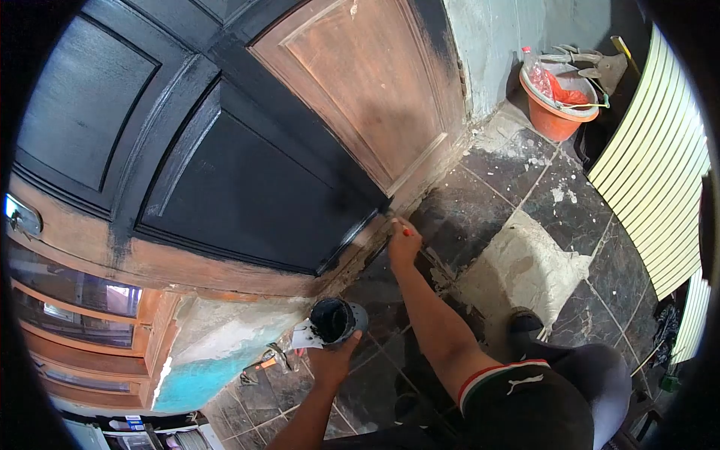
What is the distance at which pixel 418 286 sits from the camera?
47.9 cm

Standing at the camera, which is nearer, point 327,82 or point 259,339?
point 327,82

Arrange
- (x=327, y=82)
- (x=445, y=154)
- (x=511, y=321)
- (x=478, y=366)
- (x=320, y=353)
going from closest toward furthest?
(x=478, y=366), (x=327, y=82), (x=320, y=353), (x=511, y=321), (x=445, y=154)

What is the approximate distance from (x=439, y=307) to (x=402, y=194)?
418 millimetres

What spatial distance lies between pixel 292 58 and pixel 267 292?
0.570 metres

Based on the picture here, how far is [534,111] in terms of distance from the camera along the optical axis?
0.529m

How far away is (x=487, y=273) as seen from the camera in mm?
588

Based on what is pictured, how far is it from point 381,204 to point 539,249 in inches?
19.85

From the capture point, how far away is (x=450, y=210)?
2.253 ft

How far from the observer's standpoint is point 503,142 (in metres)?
0.655

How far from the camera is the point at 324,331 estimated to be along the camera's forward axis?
17.03 inches

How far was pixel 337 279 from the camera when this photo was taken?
0.791 metres

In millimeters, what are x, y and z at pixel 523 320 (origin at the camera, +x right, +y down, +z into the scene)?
(441, 255, 470)

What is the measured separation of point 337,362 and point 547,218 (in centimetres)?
69.2

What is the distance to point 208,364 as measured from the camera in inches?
25.09

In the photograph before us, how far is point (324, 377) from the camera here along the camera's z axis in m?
0.351

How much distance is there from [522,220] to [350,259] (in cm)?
57.2

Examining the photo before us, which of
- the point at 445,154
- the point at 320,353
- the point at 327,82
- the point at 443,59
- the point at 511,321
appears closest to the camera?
the point at 327,82

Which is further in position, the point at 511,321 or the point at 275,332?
the point at 275,332

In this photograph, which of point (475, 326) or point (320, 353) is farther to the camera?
point (475, 326)

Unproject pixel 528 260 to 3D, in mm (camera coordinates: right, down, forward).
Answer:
(490, 103, 539)

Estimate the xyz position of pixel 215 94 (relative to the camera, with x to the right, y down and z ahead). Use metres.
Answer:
(-0.199, -0.181, 0.236)

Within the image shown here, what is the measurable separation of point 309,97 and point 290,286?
1.730 ft
